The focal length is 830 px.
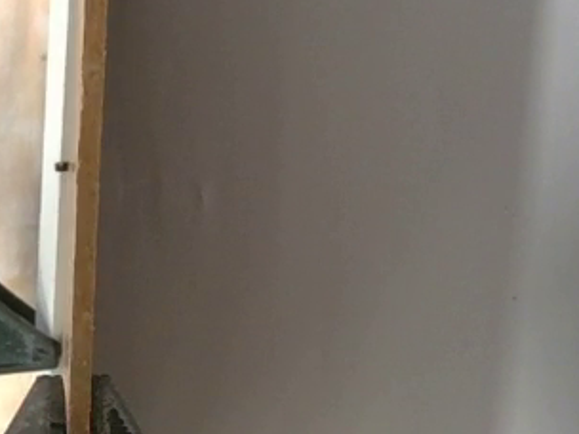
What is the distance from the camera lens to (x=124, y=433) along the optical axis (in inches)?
4.29

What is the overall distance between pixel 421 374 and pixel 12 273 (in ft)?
0.92

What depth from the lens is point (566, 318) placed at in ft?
0.81

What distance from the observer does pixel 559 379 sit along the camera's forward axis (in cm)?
24.9

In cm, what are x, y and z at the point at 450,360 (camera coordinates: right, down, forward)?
(4.6, 4.3, 25.8)

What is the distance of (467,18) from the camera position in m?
0.26

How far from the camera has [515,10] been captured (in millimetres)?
256

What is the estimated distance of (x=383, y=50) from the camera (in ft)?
0.85

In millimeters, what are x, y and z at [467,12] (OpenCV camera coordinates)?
(49, -58, 258)

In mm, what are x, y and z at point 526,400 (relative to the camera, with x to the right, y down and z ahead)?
(66, 53, 253)

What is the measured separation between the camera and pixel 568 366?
0.25 meters

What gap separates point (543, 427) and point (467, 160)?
7.9 centimetres

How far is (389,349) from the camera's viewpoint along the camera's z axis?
25.7 centimetres

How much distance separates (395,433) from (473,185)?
0.251ft

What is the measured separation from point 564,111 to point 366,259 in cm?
6.6

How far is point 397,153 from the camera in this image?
259 mm
